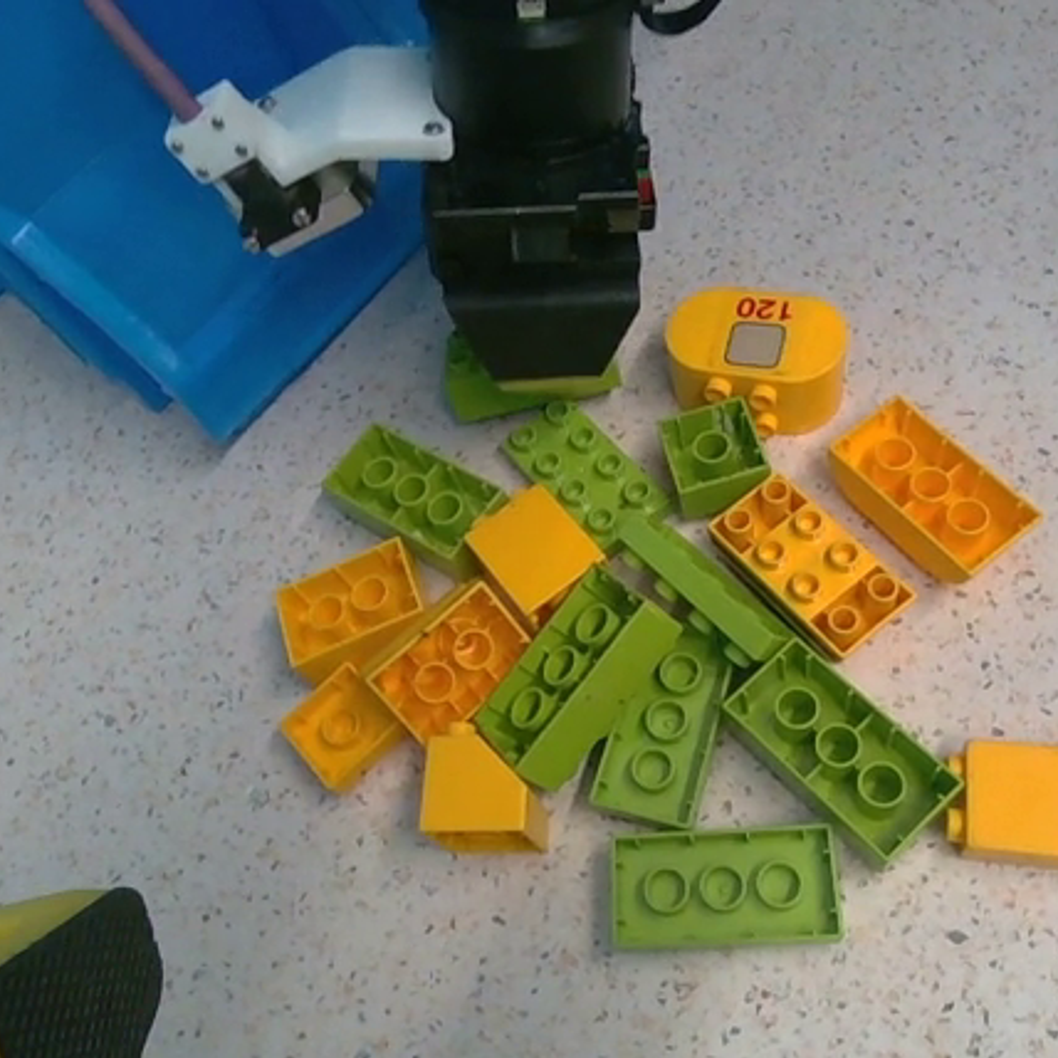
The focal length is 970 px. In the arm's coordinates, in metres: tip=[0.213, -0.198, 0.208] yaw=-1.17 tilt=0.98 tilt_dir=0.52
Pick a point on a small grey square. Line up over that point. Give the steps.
Small grey square: pixel (755, 344)
Where the gripper would land: (733, 1053)
Error right in the picture ≈ 0.021 m
Error up in the picture ≈ 0.218 m
Picture right, in the arm's axes = (cos(yaw), sin(yaw)) = (cos(-1.17), sin(-1.17)) = (0.390, -0.921)
Picture up, in the arm's axes = (-sin(yaw), cos(yaw)) = (0.921, 0.390)
Move = error right × picture right + error up × picture up = 0.021 × (0.390, -0.921) + 0.218 × (0.921, 0.390) = (0.209, 0.066) m
Target = tip + move = (0.213, -0.198) + (0.209, 0.066) = (0.422, -0.132) m
Length of the move = √(0.209² + 0.066²) = 0.219 m
Lined up before moving (within 0.02 m)? 0.219 ≥ 0.02, so no
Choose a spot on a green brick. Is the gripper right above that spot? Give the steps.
Green brick: pixel (737, 888)
Where the gripper would land: (733, 1053)
Error right in the picture ≈ 0.004 m
Error up in the picture ≈ 0.042 m
Picture right, in the arm's axes = (cos(yaw), sin(yaw)) = (cos(-1.17), sin(-1.17)) = (0.390, -0.921)
Picture up, in the arm's axes = (-sin(yaw), cos(yaw)) = (0.921, 0.390)
Move = error right × picture right + error up × picture up = 0.004 × (0.390, -0.921) + 0.042 × (0.921, 0.390) = (0.040, 0.013) m
Target = tip + move = (0.213, -0.198) + (0.040, 0.013) = (0.253, -0.185) m
Length of the move = √(0.040² + 0.013²) = 0.042 m
Lined up (within 0.02 m)? 0.042 ≥ 0.02, so no
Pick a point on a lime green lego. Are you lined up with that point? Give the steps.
Lime green lego: pixel (391, 483)
Where the gripper would land: (733, 1053)
Error right in the picture ≈ -0.111 m
Error up in the picture ≈ 0.183 m
Picture right, in the arm's axes = (cos(yaw), sin(yaw)) = (cos(-1.17), sin(-1.17)) = (0.390, -0.921)
Picture up, in the arm's axes = (-sin(yaw), cos(yaw)) = (0.921, 0.390)
Move = error right × picture right + error up × picture up = -0.111 × (0.390, -0.921) + 0.183 × (0.921, 0.390) = (0.125, 0.174) m
Target = tip + move = (0.213, -0.198) + (0.125, 0.174) = (0.338, -0.024) m
Length of the move = √(0.125² + 0.174²) = 0.214 m
Lined up (within 0.02 m)? 0.214 ≥ 0.02, so no
